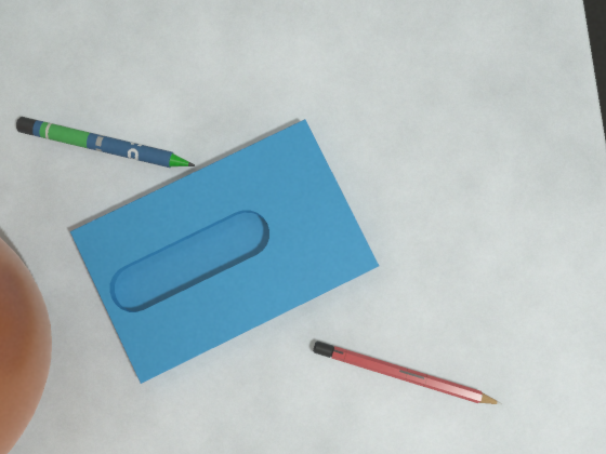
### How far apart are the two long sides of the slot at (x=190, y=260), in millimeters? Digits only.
29

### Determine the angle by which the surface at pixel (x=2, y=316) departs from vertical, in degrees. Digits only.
2

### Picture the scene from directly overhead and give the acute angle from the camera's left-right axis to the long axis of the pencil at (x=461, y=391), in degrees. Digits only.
17

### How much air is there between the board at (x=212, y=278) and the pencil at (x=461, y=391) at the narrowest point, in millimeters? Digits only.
24

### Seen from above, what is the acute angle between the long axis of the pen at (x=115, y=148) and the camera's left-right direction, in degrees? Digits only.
13

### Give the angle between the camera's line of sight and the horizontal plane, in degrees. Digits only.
83

